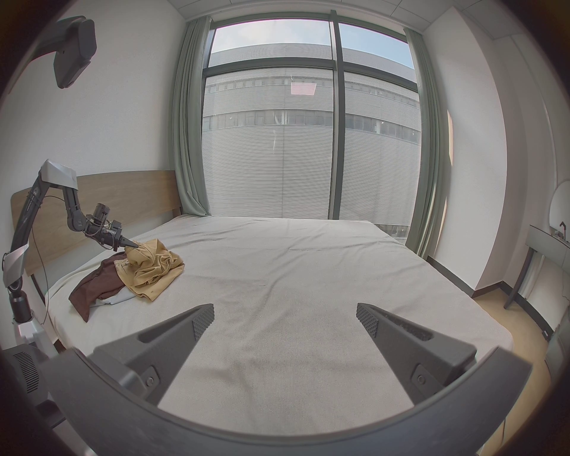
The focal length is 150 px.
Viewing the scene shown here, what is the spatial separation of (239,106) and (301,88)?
0.675 m

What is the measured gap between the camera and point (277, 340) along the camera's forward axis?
325mm

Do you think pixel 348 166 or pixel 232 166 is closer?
pixel 348 166

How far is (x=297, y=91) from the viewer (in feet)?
4.088

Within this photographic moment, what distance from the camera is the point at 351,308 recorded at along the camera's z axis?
16.41 inches

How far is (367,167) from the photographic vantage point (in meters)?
1.342

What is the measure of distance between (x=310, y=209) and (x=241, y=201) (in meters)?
0.735

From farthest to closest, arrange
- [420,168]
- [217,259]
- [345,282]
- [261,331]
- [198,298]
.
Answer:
[420,168], [217,259], [345,282], [198,298], [261,331]

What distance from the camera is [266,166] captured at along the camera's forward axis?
1.487m

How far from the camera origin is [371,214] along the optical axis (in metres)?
1.472

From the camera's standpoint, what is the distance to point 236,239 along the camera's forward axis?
924 mm

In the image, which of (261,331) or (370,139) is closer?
(261,331)

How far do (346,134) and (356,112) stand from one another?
0.276 m

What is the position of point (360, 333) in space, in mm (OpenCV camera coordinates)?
(197, 273, 326)

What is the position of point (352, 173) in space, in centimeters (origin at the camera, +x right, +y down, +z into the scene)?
(65.5, -53.4, 136.6)

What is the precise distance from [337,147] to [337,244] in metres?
0.947

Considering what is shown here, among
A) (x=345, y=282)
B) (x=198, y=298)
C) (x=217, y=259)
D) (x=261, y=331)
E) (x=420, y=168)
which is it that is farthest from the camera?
(x=420, y=168)

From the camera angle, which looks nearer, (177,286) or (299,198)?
(177,286)

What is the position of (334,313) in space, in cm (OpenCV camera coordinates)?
(14.7, 24.7, 40.2)

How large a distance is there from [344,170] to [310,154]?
0.377 meters

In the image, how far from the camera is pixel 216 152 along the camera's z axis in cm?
144.4

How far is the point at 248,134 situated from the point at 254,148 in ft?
0.529

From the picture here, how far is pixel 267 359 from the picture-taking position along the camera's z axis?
27.4 centimetres
